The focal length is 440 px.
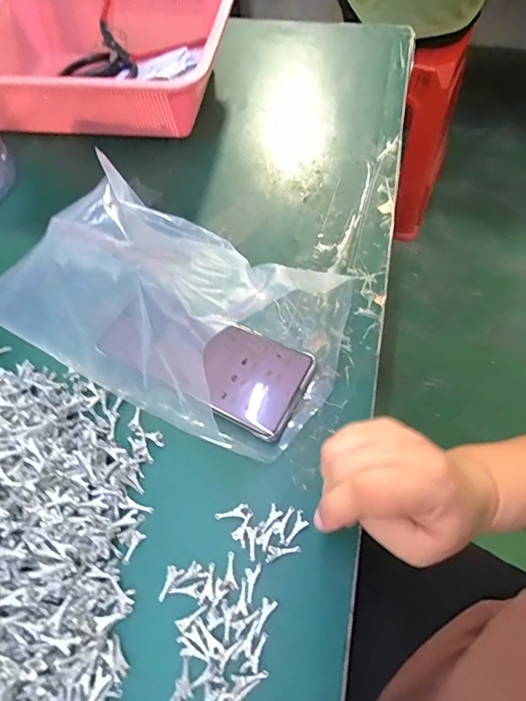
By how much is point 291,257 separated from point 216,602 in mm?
277

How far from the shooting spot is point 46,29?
1.796 ft

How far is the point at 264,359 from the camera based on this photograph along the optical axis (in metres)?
0.34

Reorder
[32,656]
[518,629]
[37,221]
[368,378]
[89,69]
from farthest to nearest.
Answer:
[89,69], [37,221], [368,378], [32,656], [518,629]

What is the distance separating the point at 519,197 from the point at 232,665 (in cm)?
159.3

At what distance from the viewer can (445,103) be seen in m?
1.05

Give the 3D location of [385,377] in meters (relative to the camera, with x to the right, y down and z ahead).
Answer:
(0.308, 0.066, 1.125)

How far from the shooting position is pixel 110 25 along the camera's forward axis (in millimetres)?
528

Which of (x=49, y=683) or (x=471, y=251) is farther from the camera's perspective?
(x=471, y=251)

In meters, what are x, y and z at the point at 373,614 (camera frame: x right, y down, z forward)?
(0.111, 0.268, 0.462)

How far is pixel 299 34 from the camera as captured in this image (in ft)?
1.95

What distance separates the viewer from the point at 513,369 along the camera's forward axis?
1.10m

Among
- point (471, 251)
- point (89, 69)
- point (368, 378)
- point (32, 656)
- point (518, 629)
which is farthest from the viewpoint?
point (471, 251)

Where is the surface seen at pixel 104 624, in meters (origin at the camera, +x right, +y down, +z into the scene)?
(-0.093, 0.160, 0.259)

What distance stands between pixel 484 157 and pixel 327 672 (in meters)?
1.62

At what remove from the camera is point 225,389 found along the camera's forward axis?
1.074 feet

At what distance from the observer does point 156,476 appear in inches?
12.25

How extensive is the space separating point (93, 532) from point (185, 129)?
41.0cm

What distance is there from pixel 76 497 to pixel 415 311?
105.2cm

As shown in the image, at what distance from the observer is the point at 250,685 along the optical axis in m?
0.25

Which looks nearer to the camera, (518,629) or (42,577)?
(518,629)

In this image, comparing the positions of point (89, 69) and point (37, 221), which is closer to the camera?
point (37, 221)

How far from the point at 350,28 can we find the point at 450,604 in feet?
2.33
